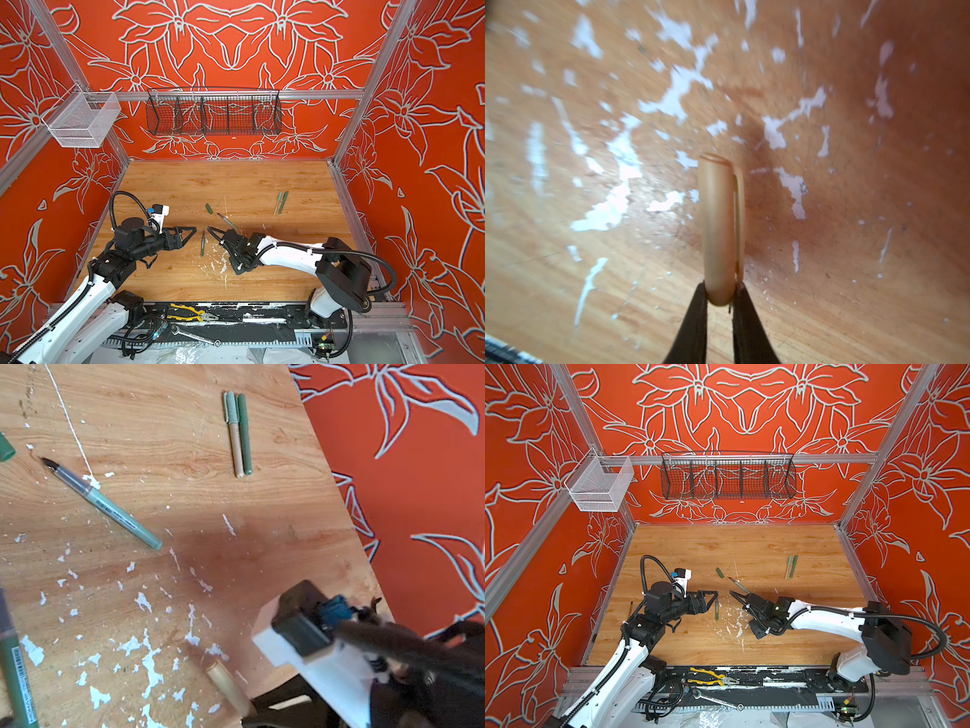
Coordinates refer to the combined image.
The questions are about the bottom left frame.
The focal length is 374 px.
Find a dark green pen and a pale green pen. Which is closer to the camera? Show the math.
Dark green pen: pixel (14, 669), depth ≈ 22.5 cm
Pale green pen: pixel (101, 503), depth ≈ 31.7 cm
Comparison: 22.5 < 31.7
Answer: dark green pen
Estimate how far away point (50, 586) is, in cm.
26.8
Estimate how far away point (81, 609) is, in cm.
27.8
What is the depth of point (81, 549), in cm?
29.6
